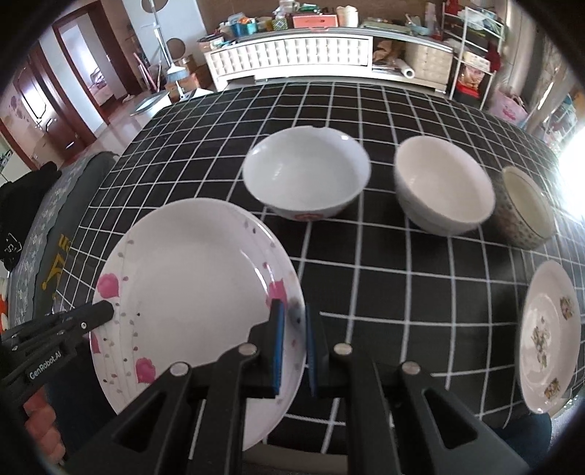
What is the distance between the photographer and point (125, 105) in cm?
211.3

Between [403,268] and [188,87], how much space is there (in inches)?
75.97

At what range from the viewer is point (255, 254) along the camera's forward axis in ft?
0.476

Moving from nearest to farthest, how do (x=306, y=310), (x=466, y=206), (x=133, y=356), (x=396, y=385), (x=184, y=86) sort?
(x=396, y=385) < (x=306, y=310) < (x=133, y=356) < (x=466, y=206) < (x=184, y=86)

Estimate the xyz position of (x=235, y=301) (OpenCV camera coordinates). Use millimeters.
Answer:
(-39, 36, 145)

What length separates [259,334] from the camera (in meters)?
0.090

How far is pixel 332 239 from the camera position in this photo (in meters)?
0.216

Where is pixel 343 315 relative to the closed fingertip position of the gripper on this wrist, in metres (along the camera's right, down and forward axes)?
(0.042, 0.021, 0.053)

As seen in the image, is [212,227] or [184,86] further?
[184,86]

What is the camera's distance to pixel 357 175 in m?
0.194

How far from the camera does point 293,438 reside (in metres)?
0.136

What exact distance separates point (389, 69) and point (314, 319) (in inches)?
70.38

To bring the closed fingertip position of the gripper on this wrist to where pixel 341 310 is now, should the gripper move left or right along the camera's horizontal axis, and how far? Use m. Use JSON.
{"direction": "right", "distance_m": 0.040}

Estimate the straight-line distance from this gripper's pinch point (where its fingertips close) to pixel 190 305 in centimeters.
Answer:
8.1

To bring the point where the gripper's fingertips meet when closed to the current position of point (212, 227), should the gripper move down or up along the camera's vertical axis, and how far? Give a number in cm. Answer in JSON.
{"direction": "up", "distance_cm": 5.2}

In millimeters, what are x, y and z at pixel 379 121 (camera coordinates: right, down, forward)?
(137, -200, 294)

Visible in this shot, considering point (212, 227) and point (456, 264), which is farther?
point (456, 264)

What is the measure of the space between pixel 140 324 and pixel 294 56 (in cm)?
166.9

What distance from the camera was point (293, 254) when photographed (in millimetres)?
213

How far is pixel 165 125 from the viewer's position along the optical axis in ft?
1.292

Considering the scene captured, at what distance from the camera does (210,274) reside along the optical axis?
0.506 ft

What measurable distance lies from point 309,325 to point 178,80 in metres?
1.875

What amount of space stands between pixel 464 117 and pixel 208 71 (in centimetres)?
200.0

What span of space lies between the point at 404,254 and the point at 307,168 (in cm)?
13.4

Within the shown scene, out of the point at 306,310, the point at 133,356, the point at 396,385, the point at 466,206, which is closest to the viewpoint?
the point at 396,385

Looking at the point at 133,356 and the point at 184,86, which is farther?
the point at 184,86

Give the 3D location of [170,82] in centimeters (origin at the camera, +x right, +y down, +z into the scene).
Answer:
(-86.7, -117.1, 106.9)
